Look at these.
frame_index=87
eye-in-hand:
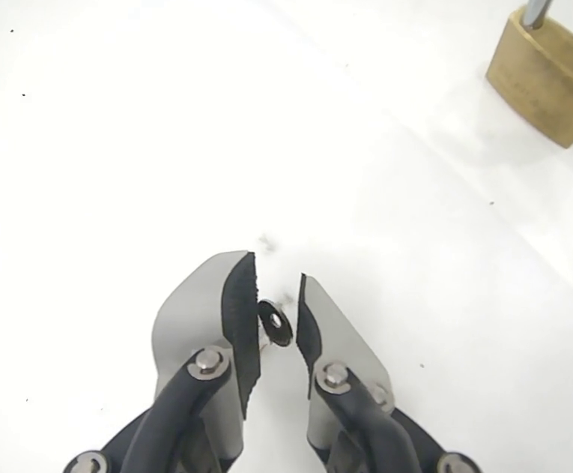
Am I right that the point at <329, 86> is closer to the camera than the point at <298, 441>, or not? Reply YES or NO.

NO.

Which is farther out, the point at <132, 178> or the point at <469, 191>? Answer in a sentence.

Of the two, the point at <132, 178> and the point at <469, 191>, the farther is the point at <132, 178>.

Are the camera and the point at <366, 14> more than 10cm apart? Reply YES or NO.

YES.

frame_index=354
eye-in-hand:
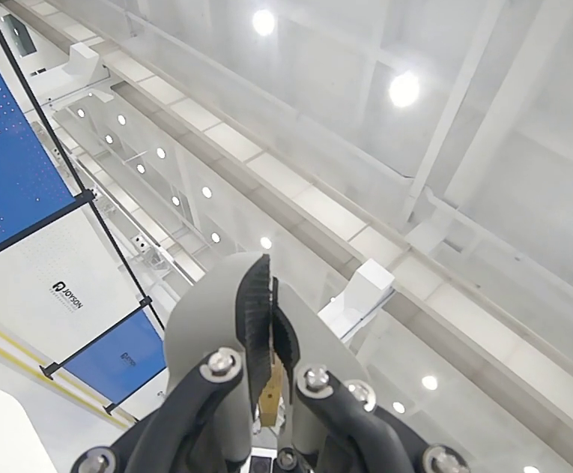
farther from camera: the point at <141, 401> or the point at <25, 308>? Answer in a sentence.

Seen from the camera, of the point at <141, 401> and the point at <25, 308> the further one is the point at <141, 401>.

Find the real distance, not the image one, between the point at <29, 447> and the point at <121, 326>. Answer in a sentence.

Between the point at <29, 447> and the point at <121, 326>, the distance is 333cm.

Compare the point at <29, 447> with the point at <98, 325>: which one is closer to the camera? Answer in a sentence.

Of the point at <29, 447> and the point at <98, 325>, the one in front from the camera's view is the point at <29, 447>.

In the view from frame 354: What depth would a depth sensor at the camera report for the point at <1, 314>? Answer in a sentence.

The estimated depth of the point at <1, 314> from the camera is 250cm.

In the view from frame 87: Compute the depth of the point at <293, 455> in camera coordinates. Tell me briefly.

The point at <293, 455> appears at a camera distance of 13cm.

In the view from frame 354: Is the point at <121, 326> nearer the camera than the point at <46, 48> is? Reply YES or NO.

YES.

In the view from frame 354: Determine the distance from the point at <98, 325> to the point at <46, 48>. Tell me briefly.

Straight-line distance, the point at <98, 325> to the point at <46, 48>: 882cm.

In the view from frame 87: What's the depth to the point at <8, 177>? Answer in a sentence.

From where the picture was taken, the point at <8, 177> is about 22cm away.

